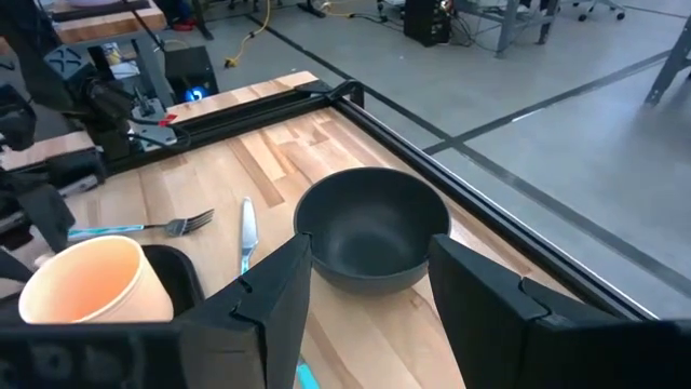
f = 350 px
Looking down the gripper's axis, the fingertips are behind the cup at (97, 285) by 15.2 centimetres.
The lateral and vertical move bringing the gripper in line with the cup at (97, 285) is 21.8 centimetres to the left and 12.1 centimetres down.
